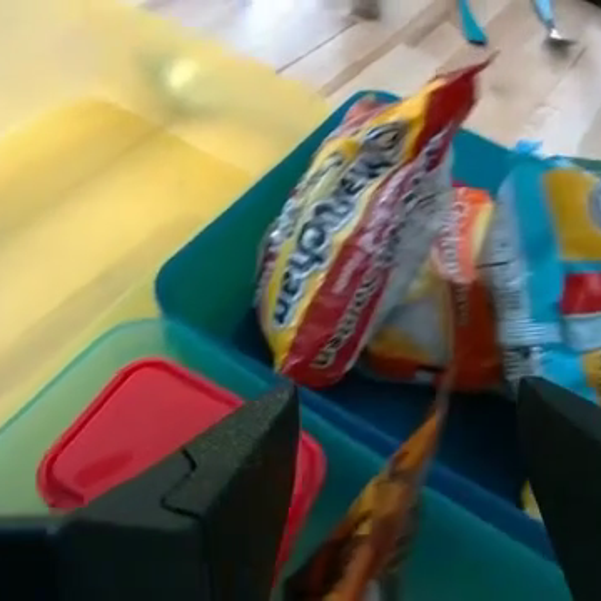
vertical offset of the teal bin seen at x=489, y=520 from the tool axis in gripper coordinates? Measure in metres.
0.057m down
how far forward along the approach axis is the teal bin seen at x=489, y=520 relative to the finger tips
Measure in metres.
0.030m
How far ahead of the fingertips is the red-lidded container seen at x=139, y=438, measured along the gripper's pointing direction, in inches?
0.8in
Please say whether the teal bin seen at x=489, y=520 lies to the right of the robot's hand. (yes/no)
yes
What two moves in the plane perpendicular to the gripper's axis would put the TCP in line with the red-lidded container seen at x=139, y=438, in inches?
2.6in left / 0.9in down
